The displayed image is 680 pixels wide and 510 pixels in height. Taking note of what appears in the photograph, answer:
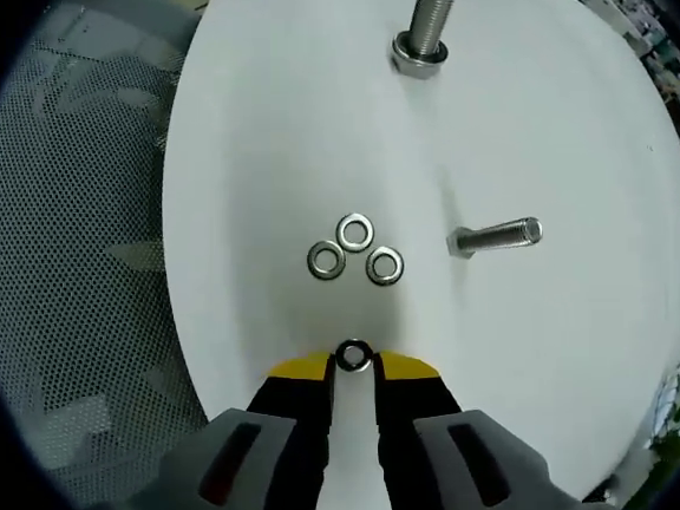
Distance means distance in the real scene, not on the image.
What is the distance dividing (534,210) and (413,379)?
13.0cm

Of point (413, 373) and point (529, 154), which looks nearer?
point (413, 373)

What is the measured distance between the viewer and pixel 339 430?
0.410 ft

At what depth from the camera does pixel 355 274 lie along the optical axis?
5.01 inches

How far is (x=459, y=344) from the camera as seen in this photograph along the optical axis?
0.124 metres

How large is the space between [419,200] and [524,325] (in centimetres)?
10.5

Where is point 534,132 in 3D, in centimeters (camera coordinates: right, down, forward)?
(14.2, -8.8, 12.5)

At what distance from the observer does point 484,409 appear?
12.2 centimetres

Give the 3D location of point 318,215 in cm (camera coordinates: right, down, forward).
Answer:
(-1.1, -2.1, 12.9)

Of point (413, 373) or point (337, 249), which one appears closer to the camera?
point (413, 373)

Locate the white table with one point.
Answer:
(563,352)

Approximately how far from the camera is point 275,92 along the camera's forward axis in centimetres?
13.3

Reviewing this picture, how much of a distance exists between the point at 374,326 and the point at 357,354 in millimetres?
18

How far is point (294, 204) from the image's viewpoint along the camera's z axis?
130mm

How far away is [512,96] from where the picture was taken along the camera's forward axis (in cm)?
12.7

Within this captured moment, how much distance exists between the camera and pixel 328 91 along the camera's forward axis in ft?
0.432

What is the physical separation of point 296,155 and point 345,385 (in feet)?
0.430

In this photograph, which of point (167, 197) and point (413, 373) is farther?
point (167, 197)

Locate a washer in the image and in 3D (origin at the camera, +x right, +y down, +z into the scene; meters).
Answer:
[353,354], at (0.007, 0.053, 0.126)
